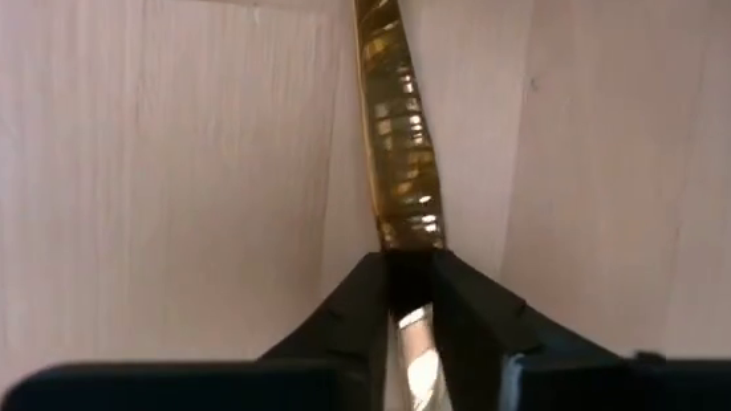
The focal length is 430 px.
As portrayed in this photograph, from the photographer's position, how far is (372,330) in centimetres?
6.6

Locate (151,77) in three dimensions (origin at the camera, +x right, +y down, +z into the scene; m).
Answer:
(-0.049, -0.030, 0.099)

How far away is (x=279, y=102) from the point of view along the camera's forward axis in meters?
0.101

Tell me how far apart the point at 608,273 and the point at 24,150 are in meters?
0.146

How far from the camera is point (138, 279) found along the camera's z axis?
10.4 cm

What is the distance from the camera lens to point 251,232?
104 millimetres

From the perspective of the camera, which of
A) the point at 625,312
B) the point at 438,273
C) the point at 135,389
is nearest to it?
the point at 135,389

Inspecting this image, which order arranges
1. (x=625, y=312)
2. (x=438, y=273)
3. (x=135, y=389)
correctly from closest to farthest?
1. (x=135, y=389)
2. (x=438, y=273)
3. (x=625, y=312)

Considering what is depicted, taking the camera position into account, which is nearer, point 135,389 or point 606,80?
point 135,389

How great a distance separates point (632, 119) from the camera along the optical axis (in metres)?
0.108

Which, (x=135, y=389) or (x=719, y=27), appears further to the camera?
(x=719, y=27)

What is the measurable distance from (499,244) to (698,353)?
65 mm

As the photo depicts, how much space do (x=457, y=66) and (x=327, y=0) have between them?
0.034 m

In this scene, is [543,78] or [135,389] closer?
[135,389]

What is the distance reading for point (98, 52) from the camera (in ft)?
0.320

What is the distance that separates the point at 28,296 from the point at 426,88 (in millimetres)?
107

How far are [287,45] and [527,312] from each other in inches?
3.03

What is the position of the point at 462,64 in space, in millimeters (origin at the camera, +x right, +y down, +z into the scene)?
(23, -34, 103)

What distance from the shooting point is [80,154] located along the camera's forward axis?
0.100m

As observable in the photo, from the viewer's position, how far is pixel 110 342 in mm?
105

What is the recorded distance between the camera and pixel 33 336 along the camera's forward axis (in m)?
0.103

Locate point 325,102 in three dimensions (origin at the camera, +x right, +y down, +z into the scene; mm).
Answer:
(-9, -24, 102)

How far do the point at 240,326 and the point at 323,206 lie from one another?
36 mm
